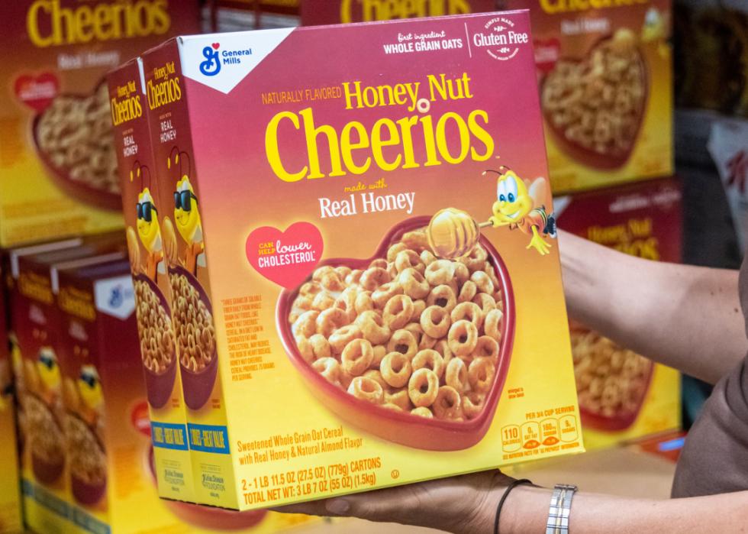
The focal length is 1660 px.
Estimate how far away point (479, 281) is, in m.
1.13
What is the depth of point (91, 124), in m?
1.65
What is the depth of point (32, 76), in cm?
159.8
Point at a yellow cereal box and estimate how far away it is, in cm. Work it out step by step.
Pixel: (359, 256)
Opposite edges: (328, 27), (389, 485)
Size in pixels = sqrt((389 - 328)**2 + (485 - 27)**2) = 462 px
True size ~ 30.5 cm
Depth = focal length * true size / size in pixels = 1660 * 30.5 / 462 = 109.6 cm
